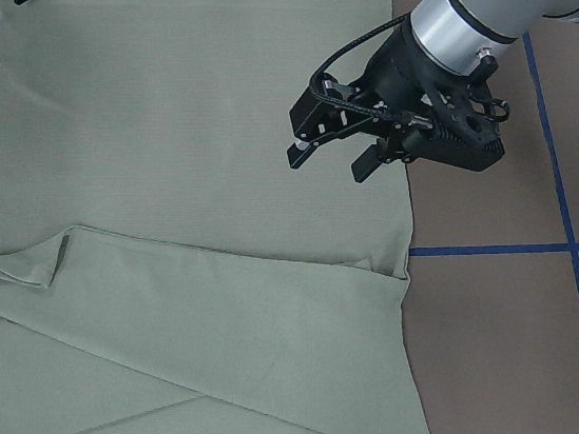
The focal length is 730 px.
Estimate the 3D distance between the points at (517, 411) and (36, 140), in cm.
63.1
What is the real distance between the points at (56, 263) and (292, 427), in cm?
31.1
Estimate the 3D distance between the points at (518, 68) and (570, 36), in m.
0.093
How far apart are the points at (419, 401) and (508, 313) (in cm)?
14.6
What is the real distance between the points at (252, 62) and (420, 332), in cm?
39.3
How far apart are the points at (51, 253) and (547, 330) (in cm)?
56.0
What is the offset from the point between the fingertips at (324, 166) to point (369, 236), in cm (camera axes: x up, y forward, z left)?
-8.2, 14.3, -6.1
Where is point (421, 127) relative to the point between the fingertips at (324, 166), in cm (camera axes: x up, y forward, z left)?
2.9, -17.5, -6.0
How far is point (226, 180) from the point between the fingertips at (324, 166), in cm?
20.0
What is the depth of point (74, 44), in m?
0.940
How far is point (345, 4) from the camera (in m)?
0.980
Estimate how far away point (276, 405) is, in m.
0.758
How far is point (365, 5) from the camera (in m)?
0.976
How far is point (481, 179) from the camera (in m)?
0.887
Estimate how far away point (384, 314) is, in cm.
78.6
